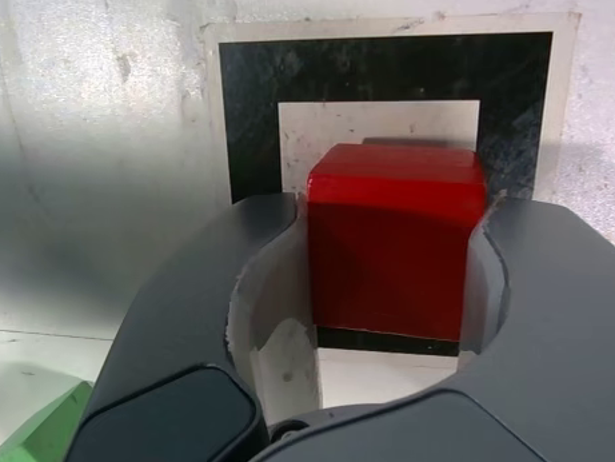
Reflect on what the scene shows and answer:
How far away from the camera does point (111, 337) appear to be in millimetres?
210

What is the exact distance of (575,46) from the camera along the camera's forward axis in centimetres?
14.6

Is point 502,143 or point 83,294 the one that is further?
point 83,294

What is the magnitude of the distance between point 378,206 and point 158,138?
0.093 metres

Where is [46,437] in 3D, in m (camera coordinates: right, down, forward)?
(-0.101, 0.079, 0.197)

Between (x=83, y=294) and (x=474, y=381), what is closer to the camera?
(x=474, y=381)

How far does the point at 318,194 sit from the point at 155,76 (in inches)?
3.28

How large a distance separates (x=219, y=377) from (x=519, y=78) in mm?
126

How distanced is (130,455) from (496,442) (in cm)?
4.4

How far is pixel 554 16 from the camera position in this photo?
145 millimetres

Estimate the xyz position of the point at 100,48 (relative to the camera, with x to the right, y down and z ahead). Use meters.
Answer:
(-0.067, -0.059, 0.171)

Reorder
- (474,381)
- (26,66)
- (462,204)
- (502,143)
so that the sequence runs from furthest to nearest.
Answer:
(26,66), (502,143), (462,204), (474,381)

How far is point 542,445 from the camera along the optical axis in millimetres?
56

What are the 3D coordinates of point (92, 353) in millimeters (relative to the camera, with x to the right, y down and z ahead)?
(-89, 51, 215)

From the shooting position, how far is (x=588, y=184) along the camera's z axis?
0.157m

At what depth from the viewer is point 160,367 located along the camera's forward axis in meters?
0.075

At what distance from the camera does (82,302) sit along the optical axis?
0.207m

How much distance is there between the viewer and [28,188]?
0.194m

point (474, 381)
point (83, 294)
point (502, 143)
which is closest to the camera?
point (474, 381)

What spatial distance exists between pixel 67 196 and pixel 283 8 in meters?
0.104

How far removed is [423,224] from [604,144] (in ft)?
0.248

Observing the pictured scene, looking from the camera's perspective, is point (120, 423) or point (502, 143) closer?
point (120, 423)

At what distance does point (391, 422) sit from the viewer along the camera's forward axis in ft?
0.198
